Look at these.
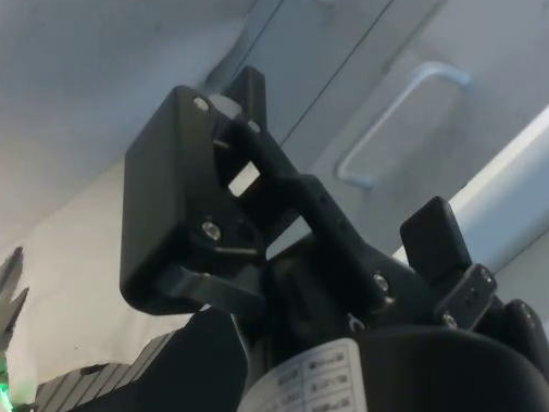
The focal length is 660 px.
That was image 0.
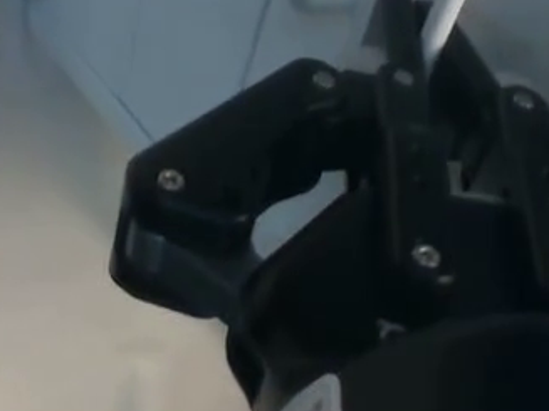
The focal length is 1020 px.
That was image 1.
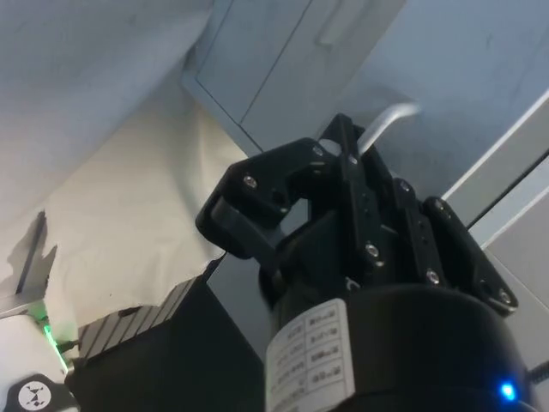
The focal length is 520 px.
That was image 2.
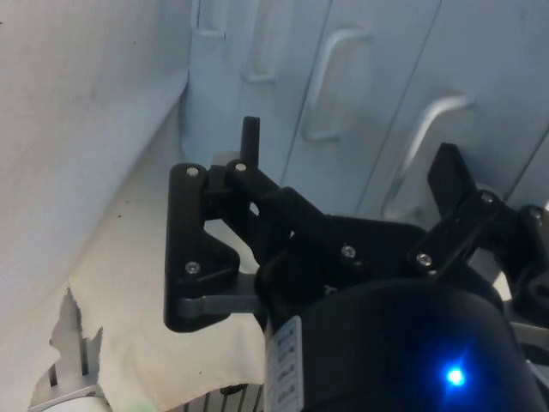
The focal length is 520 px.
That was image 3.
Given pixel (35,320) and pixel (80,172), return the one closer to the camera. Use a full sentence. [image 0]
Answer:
Of pixel (35,320) and pixel (80,172), the one in front from the camera's view is pixel (80,172).
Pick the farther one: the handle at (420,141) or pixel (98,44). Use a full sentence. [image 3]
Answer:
Given the handle at (420,141) and pixel (98,44), the farther one from the lens is pixel (98,44).
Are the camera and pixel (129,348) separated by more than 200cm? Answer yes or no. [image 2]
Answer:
no
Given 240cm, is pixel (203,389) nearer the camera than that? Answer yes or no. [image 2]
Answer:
yes
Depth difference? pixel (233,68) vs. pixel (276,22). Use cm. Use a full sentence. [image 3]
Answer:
Relative to pixel (276,22), pixel (233,68) is further back by 7.1cm.
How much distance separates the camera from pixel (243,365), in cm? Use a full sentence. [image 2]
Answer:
Pixel (243,365) sits 115.5cm from the camera.
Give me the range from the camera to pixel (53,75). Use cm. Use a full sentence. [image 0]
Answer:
Pixel (53,75) appears at a camera distance of 46.3cm.
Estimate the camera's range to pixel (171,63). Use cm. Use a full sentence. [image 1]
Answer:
Pixel (171,63) appears at a camera distance of 42.6cm.
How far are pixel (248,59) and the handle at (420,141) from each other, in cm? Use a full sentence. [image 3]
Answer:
Taking depth into account, pixel (248,59) and the handle at (420,141) are 15.5cm apart.
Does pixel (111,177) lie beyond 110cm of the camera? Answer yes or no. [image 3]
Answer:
no
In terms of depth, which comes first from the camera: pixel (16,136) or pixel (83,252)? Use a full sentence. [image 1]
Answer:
Checking pixel (16,136) against pixel (83,252), the one with less depth is pixel (16,136).
